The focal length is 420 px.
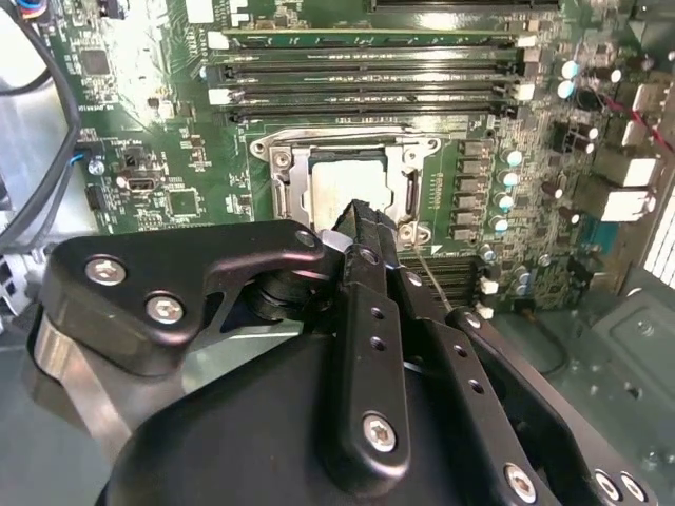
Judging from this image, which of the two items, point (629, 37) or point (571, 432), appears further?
point (629, 37)

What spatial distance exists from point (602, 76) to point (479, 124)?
2.57 inches

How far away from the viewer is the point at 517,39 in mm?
189

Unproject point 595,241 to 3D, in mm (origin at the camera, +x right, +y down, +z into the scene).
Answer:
(162, -6, 259)

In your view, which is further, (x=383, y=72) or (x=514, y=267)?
(x=514, y=267)

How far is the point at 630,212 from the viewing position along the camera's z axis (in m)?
0.224

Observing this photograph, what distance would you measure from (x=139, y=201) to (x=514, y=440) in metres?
0.222

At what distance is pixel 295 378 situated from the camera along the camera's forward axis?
0.073 metres

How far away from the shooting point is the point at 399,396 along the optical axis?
0.232ft

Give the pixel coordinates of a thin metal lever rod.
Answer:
(434, 280)

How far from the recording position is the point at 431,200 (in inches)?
9.62

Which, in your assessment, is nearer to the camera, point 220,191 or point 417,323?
point 417,323

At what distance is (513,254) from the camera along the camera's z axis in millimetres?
266

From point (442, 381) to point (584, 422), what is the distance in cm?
3.7

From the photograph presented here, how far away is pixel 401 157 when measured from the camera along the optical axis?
22.4 centimetres

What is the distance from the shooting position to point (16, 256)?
0.848 feet

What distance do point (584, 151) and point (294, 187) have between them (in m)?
0.159

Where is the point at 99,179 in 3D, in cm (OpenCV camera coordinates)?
(-12.8, -3.9, 22.6)
